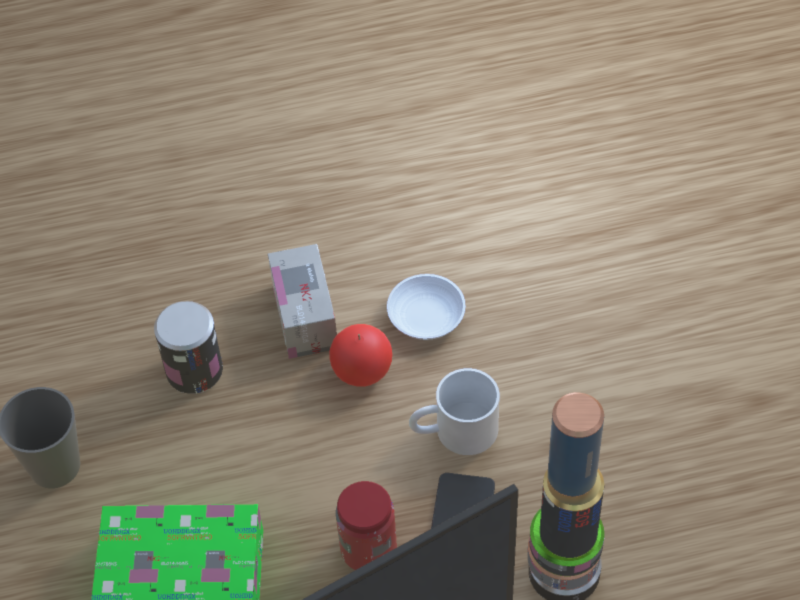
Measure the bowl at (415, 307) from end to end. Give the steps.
True size ≈ 10.1 cm
Opposite edges: (387, 307), (464, 307)
Size in the image = 464 − 387 = 77 px
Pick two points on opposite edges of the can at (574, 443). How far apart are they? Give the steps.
True size ≈ 5.1 cm
Opposite edges: (550, 442), (600, 446)
Size in the image = √((600 − 550)² + (446 − 442)²) = 50 px
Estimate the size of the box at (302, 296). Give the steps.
True size ≈ 14.0 cm
Opposite edges: (292, 249), (315, 353)
Size in the image = √((315 − 292)² + (353 − 249)²) = 107 px
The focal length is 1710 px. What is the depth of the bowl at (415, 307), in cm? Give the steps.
Depth = focal length × true size / size in the image = 1710 × 10.1 / 77 = 224.3 cm
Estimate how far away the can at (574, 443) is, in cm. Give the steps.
Depth = focal length × true size / size in the image = 1710 × 5.1 / 50 = 174.4 cm
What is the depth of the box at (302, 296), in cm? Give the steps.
Depth = focal length × true size / size in the image = 1710 × 14.0 / 107 = 223.7 cm
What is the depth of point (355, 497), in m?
1.97
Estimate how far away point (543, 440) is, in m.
2.13
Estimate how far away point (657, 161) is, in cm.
238.7
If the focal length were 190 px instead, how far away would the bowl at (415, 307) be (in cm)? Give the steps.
Depth = focal length × true size / size in the image = 190 × 10.1 / 77 = 24.9 cm
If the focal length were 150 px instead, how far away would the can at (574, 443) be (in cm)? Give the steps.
Depth = focal length × true size / size in the image = 150 × 5.1 / 50 = 15.3 cm
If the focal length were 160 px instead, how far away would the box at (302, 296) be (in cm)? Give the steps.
Depth = focal length × true size / size in the image = 160 × 14.0 / 107 = 20.9 cm
